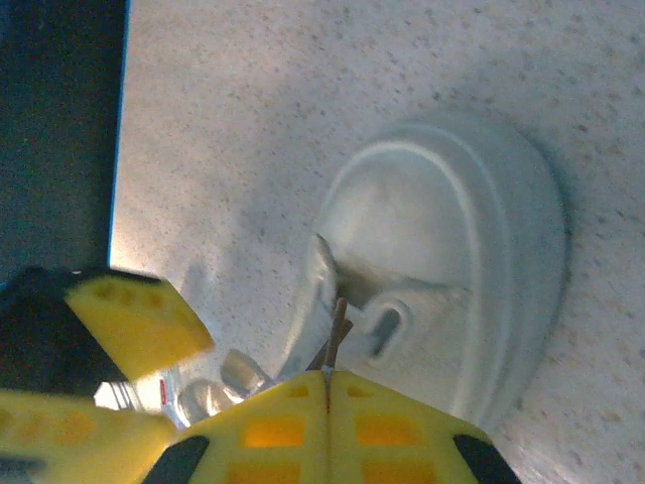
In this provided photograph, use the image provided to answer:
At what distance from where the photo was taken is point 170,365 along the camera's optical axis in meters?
0.186

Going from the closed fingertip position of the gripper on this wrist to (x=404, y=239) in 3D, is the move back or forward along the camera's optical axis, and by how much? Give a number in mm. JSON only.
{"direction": "forward", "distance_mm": 25}

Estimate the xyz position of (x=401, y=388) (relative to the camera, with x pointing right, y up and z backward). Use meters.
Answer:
(0.024, -0.043, -0.119)

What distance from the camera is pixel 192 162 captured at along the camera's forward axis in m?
0.360

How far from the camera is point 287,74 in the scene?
24.7 cm

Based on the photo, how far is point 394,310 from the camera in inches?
4.70

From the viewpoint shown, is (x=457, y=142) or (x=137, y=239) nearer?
(x=457, y=142)

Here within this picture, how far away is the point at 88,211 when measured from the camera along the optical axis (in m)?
0.629

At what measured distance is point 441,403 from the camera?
0.377ft

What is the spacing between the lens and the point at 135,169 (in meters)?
0.497

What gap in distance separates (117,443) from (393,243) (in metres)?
0.108

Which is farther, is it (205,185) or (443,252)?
(205,185)

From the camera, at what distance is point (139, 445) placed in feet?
0.427

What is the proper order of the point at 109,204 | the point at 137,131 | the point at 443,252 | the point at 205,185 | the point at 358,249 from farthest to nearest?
the point at 109,204 → the point at 137,131 → the point at 205,185 → the point at 358,249 → the point at 443,252

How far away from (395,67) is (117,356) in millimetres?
189

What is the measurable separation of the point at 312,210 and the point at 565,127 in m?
0.134

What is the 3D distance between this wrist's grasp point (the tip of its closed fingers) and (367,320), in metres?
0.038

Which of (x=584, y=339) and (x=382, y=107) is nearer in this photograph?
(x=584, y=339)

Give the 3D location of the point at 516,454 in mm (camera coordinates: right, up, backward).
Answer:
(71, -77, -144)

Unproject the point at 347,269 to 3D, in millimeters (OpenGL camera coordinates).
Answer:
(8, -8, -140)

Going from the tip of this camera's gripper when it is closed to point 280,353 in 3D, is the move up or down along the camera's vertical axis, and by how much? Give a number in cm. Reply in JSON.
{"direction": "down", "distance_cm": 3.6}

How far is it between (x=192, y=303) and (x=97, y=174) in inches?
15.10

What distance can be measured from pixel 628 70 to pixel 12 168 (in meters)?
0.683

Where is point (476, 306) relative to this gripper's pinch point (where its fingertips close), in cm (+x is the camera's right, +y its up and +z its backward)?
(4.0, 1.8, -1.4)

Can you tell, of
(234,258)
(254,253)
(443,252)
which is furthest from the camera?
(234,258)

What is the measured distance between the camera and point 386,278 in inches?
4.88

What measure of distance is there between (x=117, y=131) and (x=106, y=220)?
0.489 ft
